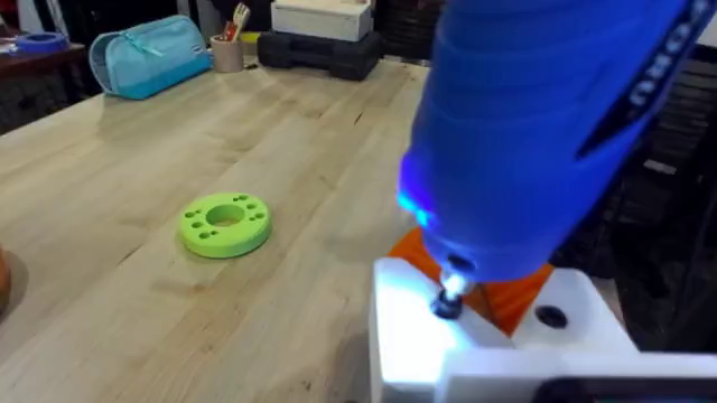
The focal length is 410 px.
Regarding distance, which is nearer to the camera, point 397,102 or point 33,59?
point 397,102

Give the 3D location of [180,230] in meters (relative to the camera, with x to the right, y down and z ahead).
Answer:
(-0.169, 0.024, 0.396)

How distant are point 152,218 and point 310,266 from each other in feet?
0.60

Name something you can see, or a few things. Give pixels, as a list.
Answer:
- white block (492,341)

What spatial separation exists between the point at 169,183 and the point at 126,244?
11.2cm

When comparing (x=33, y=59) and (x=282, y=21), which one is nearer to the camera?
(x=282, y=21)

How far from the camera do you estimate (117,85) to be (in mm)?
648

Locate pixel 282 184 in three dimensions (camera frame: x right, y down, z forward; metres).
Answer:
(-0.090, -0.027, 0.504)

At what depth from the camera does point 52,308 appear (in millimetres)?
334

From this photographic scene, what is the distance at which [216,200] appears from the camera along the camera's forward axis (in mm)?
433

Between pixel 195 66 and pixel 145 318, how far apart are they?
0.59 metres

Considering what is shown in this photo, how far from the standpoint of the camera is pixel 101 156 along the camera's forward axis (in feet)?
1.74

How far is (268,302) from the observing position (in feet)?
1.16

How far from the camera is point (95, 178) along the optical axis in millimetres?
489

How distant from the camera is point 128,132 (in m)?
0.58

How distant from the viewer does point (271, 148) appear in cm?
57.7

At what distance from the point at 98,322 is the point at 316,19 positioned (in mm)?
685

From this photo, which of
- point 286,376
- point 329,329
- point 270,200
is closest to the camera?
point 286,376
